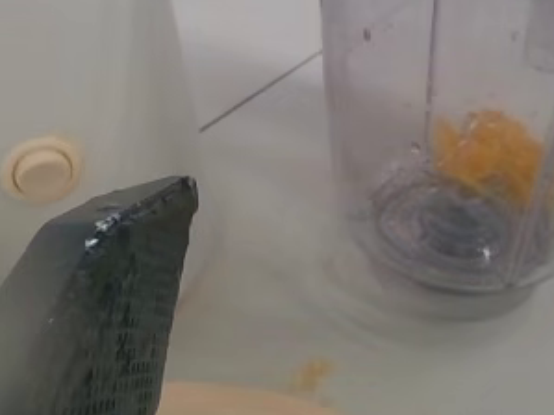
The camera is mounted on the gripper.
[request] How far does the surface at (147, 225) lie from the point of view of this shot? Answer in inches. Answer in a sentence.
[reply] Along the camera's viewing axis, the surface at (147, 225) is 3.3 in out.
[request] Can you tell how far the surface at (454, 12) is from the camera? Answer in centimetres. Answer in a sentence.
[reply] Seen from the camera, the surface at (454, 12) lies at a depth of 18.6 cm.
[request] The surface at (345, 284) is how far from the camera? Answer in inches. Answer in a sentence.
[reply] The surface at (345, 284) has a depth from the camera of 11.6 in.
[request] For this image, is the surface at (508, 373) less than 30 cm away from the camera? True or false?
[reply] true
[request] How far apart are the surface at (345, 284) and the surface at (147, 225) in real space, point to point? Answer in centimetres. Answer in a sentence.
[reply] The surface at (345, 284) and the surface at (147, 225) are 21.7 cm apart.
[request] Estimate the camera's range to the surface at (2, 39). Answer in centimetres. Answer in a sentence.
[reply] The depth of the surface at (2, 39) is 20.0 cm.
